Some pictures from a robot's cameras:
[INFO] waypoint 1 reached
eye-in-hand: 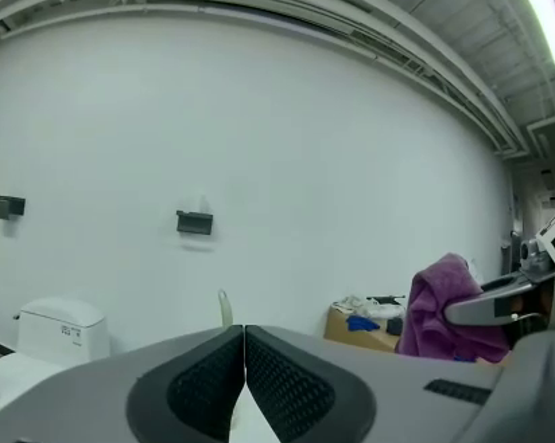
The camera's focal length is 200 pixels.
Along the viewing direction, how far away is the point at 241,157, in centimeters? 94.7 cm
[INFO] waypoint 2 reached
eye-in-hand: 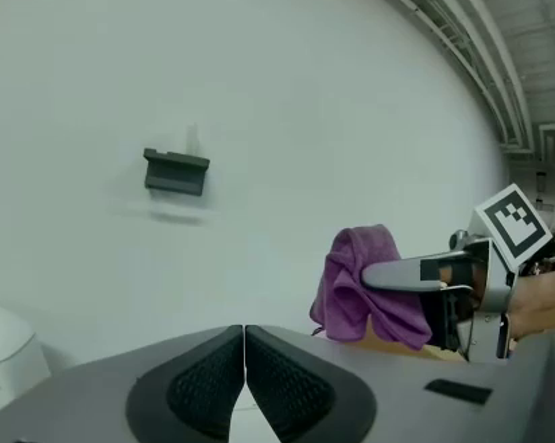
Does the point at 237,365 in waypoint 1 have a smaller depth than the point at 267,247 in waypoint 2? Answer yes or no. yes
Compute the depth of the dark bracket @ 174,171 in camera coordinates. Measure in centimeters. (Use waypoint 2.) 46.4 cm
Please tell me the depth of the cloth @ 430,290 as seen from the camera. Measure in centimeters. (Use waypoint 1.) 22.3 cm
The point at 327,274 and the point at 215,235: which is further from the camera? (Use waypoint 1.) the point at 327,274
